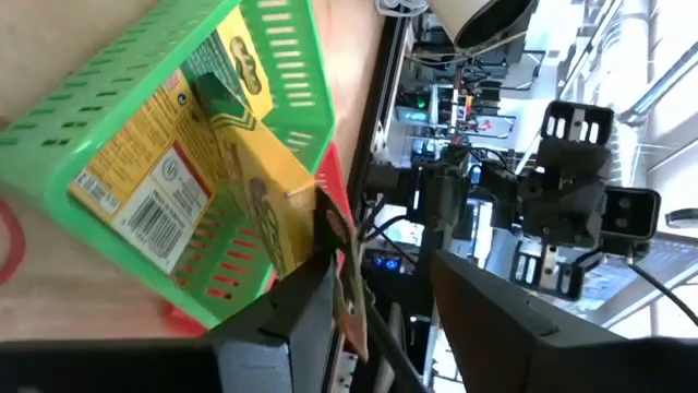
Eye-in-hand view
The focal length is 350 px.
Prompt: Suppose the planner mirrors the frame horizontally. Which side, left or right, holds the green basket at pixel (55, 140)?
Response: right

Prompt: If this photo were rotated 180 degrees, would the barcode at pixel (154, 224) end up right of centre?
Response: yes

